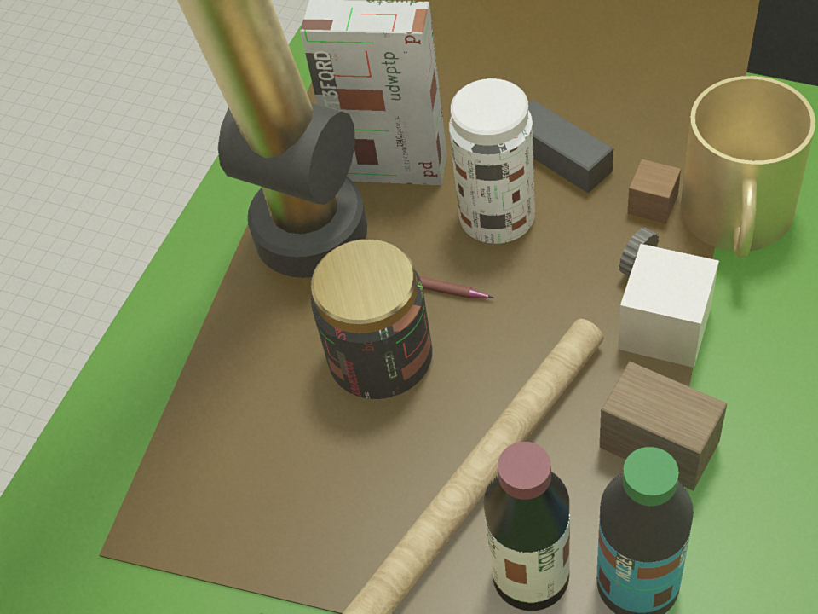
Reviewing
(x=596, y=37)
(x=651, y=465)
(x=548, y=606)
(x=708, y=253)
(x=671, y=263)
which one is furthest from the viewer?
(x=596, y=37)

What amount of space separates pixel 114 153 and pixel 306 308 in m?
1.390

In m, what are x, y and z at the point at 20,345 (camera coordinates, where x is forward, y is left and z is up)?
(2.014, 0.634, -0.063)

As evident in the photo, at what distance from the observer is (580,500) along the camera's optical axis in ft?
2.775

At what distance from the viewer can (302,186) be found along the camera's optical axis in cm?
89.1

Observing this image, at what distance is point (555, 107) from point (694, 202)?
0.584 ft

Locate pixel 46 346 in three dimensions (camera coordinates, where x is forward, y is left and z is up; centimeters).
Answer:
(200.8, 59.0, -6.4)

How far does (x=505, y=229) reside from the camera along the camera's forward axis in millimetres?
962

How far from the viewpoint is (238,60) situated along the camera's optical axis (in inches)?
31.23

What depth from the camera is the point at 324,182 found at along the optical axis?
908mm

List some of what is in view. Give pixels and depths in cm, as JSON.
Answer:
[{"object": "bottle", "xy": [643, 535], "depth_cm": 70.0}, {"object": "jar", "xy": [371, 318], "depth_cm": 82.9}]

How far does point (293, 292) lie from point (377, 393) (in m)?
0.129

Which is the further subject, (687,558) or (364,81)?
(364,81)

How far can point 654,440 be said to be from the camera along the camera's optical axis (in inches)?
32.14

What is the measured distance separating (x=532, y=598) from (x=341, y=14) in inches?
17.25

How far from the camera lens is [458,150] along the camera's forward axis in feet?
2.970

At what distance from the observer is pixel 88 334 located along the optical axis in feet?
6.605

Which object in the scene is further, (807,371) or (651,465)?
(807,371)
